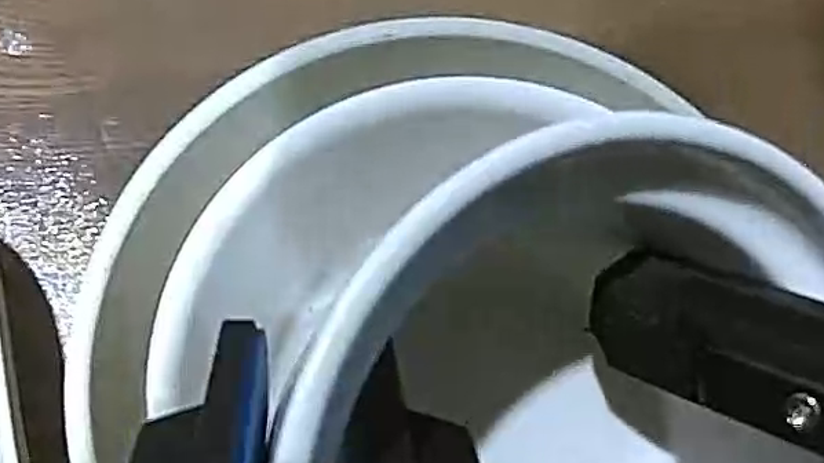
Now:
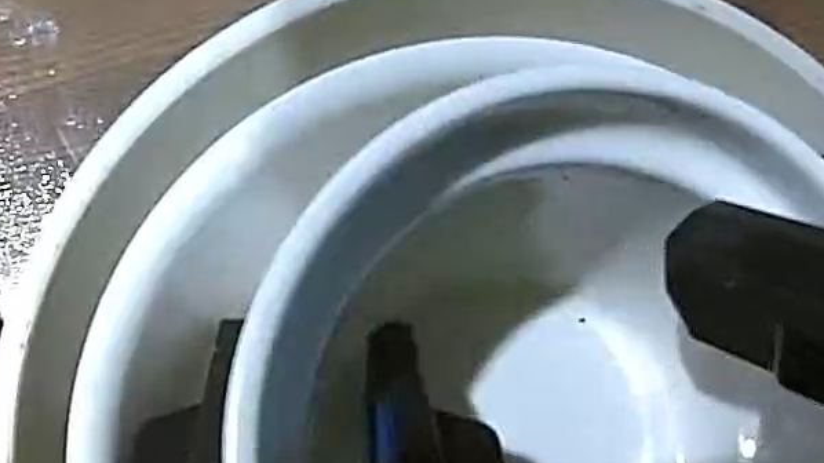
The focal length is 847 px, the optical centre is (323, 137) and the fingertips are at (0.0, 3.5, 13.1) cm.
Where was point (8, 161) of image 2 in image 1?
[52, 150]
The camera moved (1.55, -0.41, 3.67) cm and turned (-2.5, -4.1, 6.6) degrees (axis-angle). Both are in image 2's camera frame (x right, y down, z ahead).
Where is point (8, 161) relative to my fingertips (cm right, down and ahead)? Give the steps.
In image 1: (52, 150)
Lens distortion: small
Corrected for the turn = (52, 150) rotated by (2.5, 4.1, -6.6) degrees = (119, 140)
Shift in x = 119 - 8 = 111 px
Pixels from centre = 119 - 323 = -204 px
Depth = (focal length × move right - pixels from centre × move ahead) / shift = (847 × 1.55 - (-204) × 3.67) / 111 = (1312.85 - (-748.68)) / 111 = 2061.53 / 111 = 18.6 cm
Right of the camera ≈ -7.3 cm
Down from the camera ≈ 0.6 cm
From the fingertips = (right, down, depth) - fingertips = (-7.3, 0.6, 18.6) - (0.0, 3.5, 13.1) = (-7.3, -2.9, 5.5) cm
Between the fingers? no
